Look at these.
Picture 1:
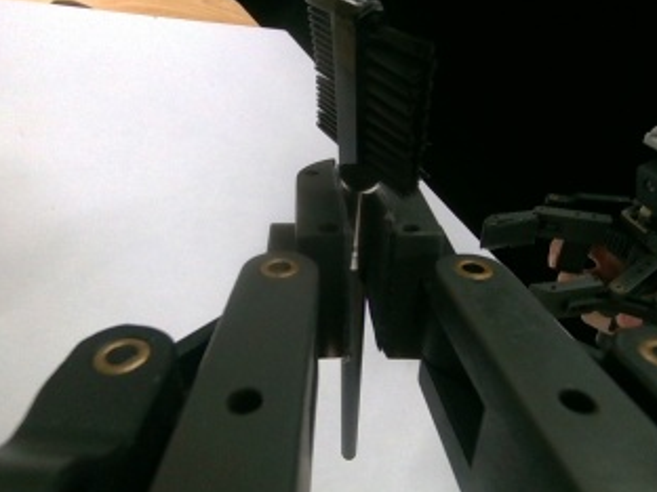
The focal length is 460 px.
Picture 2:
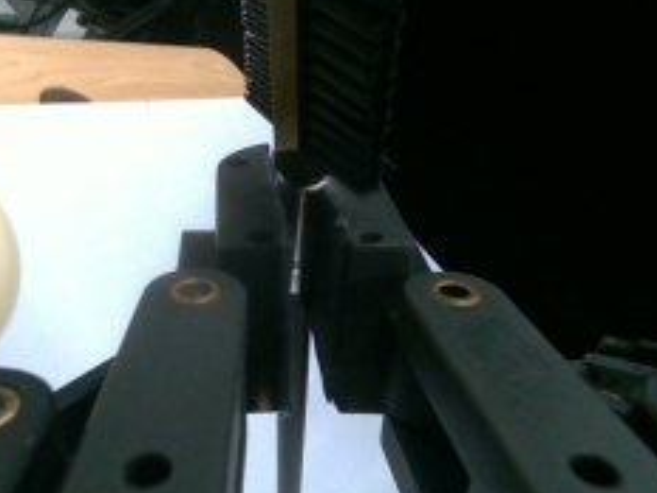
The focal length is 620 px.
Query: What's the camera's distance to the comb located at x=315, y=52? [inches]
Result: 3.5
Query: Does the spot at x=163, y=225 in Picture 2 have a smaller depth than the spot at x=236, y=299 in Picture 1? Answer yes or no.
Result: no
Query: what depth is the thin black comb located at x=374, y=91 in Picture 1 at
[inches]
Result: 3.4
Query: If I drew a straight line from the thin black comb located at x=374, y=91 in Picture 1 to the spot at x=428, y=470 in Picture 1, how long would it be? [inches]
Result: 10.0
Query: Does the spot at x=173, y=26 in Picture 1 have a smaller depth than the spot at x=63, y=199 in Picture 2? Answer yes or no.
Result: no
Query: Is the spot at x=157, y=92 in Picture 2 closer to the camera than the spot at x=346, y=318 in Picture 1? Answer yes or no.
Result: no
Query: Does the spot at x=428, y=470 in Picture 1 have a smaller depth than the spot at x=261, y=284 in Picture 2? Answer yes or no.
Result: no
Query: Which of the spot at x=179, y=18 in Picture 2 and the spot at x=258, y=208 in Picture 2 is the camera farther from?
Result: spot at x=179, y=18 in Picture 2
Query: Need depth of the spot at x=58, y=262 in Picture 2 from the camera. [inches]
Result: 12.5
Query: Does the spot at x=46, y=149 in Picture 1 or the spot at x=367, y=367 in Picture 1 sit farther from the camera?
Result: spot at x=367, y=367 in Picture 1
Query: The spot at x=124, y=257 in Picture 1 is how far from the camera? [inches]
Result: 9.5
